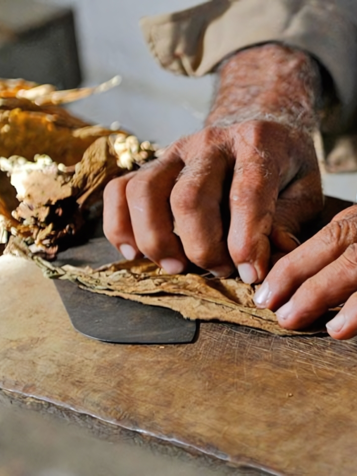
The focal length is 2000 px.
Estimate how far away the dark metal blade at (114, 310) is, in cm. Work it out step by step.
Edges: (88, 234), (192, 341)
Physical span ≈ 7.3 cm
Apparent span = √((192 - 88)² + (341 - 234)²) = 149 px
Depth = focal length · physical span / apparent span = 2000 · 7.3 / 149 = 98.0 cm
